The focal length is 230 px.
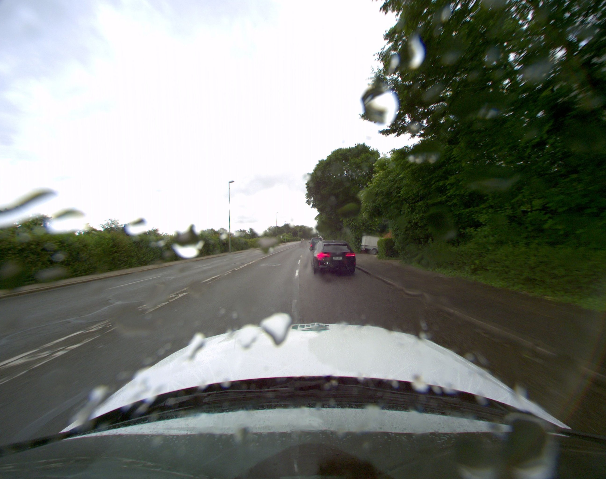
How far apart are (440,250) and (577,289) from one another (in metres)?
3.98

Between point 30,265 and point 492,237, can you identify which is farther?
point 30,265

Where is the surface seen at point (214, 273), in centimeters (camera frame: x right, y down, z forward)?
(-456, 171, 1117)

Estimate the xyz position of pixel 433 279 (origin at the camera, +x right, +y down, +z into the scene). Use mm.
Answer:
(4052, 1326, 7295)

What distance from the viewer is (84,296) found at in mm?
6990

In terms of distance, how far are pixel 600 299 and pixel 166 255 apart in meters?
24.0

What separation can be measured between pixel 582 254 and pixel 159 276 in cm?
1433

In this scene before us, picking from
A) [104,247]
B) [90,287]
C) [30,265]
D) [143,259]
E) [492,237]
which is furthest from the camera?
[143,259]

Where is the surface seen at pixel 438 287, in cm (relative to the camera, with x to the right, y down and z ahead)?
(366, 136, 635)

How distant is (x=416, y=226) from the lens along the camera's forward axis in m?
9.95

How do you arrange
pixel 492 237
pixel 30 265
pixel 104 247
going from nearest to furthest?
pixel 492 237 → pixel 30 265 → pixel 104 247

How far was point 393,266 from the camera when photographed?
10.7m

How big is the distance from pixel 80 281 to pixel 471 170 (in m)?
16.4

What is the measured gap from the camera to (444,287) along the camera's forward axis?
6215 mm

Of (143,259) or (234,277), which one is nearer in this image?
(234,277)

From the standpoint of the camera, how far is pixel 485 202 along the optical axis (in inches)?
259

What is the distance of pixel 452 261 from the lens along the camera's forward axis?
7953 mm

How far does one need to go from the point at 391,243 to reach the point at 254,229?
179ft

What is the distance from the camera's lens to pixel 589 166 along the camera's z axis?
15.3 ft

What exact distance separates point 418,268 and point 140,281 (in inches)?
462

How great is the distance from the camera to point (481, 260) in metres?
6.73

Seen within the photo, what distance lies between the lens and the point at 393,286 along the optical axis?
23.7ft

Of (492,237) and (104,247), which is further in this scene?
(104,247)
